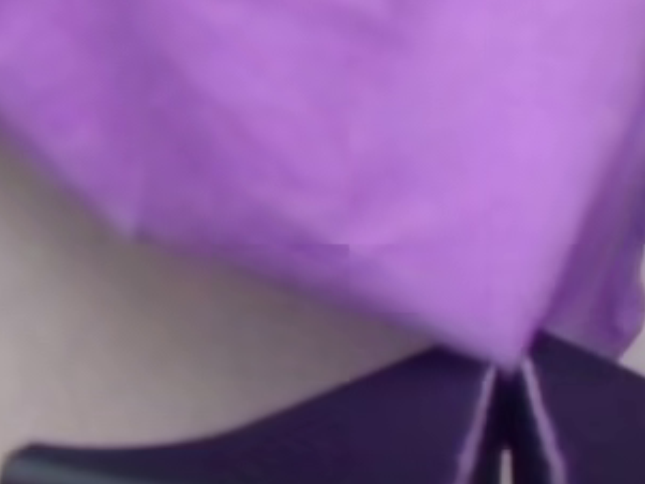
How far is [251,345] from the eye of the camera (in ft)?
0.633

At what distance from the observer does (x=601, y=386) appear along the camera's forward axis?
0.074 metres

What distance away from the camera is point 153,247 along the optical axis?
0.579ft

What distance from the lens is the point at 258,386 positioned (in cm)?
19.5

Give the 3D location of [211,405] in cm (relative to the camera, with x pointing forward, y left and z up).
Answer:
(18.9, 3.0, -4.2)

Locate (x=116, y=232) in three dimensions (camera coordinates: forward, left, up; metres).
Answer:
(0.171, 0.049, 0.001)

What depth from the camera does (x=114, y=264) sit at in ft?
0.565

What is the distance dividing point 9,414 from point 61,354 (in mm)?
20

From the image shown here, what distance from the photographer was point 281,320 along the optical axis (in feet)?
0.647

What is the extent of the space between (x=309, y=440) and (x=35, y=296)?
0.121m

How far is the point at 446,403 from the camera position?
0.073m

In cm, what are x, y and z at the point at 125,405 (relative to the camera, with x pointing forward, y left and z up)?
(17.7, 5.0, -4.1)

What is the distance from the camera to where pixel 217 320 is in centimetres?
18.7

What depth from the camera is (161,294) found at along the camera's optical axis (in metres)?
0.179
